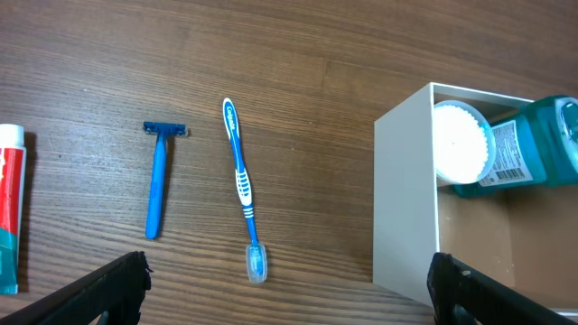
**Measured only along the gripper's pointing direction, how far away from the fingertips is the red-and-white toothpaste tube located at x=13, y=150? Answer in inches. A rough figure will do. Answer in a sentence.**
The axial distance from the jaws to the red-and-white toothpaste tube located at x=13, y=150 is 6in.

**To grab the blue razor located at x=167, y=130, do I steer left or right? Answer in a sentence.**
With respect to the fingers, the blue razor located at x=167, y=130 is located on the left.

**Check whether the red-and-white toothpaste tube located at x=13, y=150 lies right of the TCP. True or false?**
False

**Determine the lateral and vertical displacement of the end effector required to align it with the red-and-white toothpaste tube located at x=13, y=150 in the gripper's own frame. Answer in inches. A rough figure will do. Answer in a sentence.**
The in-plane displacement from the gripper axis to the red-and-white toothpaste tube located at x=13, y=150 amounts to 9in to the left and 1in down.

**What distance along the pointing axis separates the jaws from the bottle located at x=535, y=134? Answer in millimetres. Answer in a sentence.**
Looking down the gripper's axis, the fingertips are behind the bottle located at x=535, y=134 by 166mm.

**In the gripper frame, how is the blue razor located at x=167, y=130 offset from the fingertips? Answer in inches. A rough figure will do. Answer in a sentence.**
In the tool frame, the offset from the fingertips to the blue razor located at x=167, y=130 is 5in to the left, 1in down and 8in forward.

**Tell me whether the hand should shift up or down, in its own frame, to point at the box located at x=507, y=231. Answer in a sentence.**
To aim directly at the box located at x=507, y=231, the end effector must shift, in its own frame, down.

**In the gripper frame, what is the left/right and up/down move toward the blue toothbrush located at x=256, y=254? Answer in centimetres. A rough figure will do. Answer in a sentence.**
To line the gripper up with the blue toothbrush located at x=256, y=254 in its own frame, it should move 3cm to the left and 13cm down.

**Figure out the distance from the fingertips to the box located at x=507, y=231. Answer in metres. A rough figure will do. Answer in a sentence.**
The box located at x=507, y=231 is located 0.38m from the end effector's fingertips.

